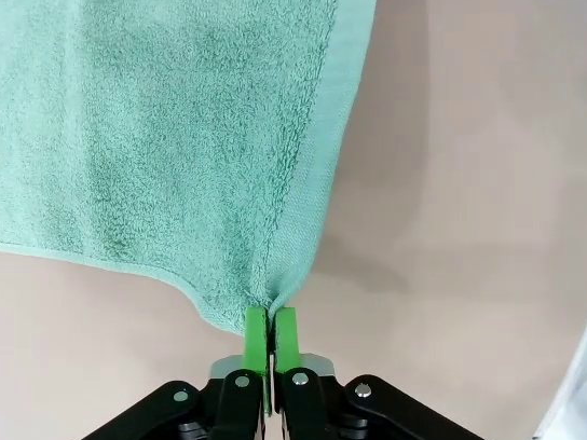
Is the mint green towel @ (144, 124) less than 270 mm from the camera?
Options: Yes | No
Yes

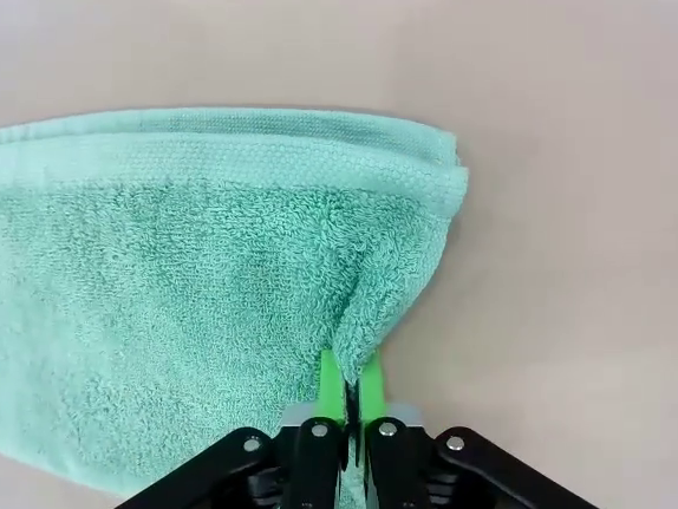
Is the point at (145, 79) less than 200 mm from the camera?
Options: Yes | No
Yes

